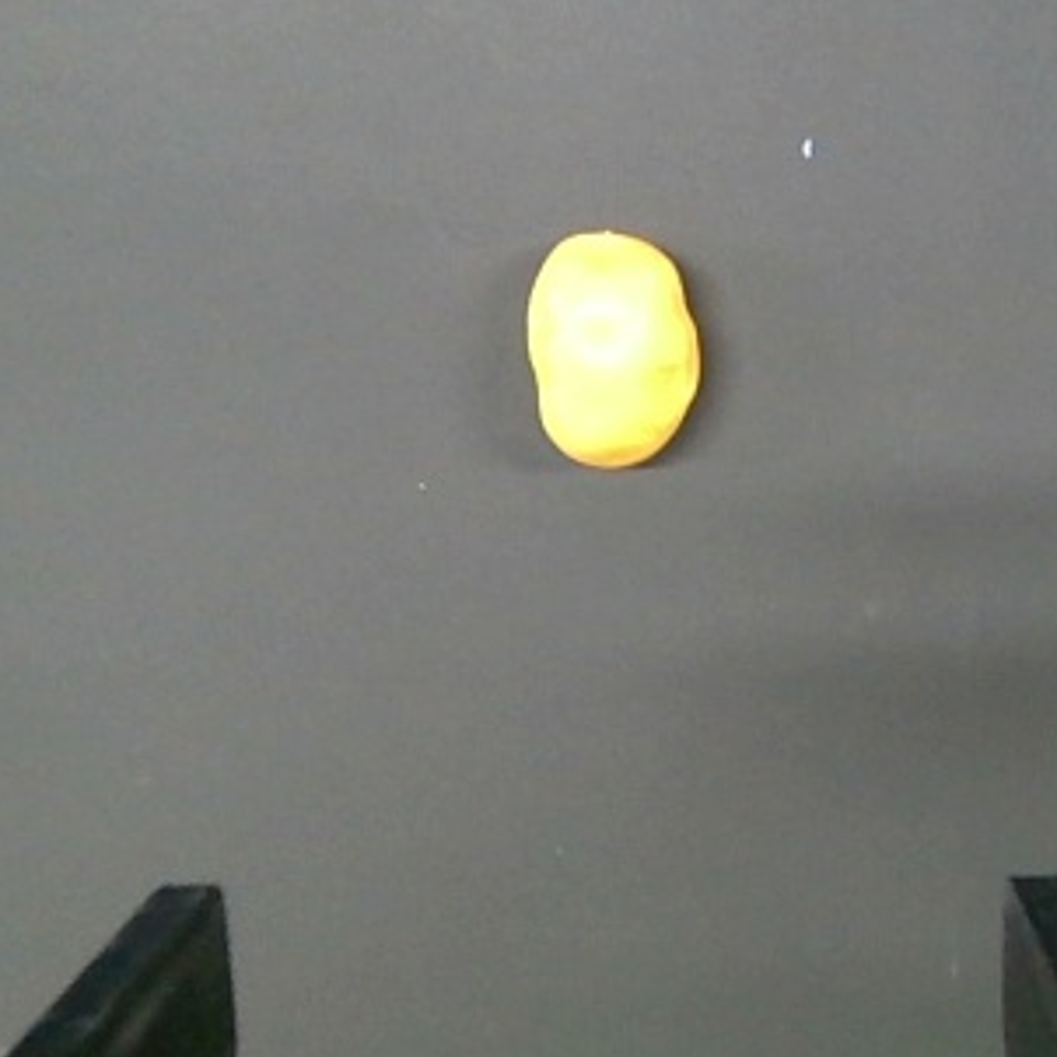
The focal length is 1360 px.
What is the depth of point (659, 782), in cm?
61.9
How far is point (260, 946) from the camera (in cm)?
64.5
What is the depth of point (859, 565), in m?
0.59
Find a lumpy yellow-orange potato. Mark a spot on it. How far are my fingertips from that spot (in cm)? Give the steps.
Where the fingertips would meet: pixel (622, 972), depth ≈ 16.4 cm
Lumpy yellow-orange potato: pixel (607, 313), depth ≈ 52.3 cm
Forward = object depth − fingertip depth = 52.3 − 16.4 = 35.9 cm
Right of the fingertips ≈ -2.8 cm
Down from the fingertips ≈ -11.9 cm
Straight-line distance = √(forward² + right² + down²) = √(35.9² + (-2.8)² + (-11.9)²) = 37.9 cm
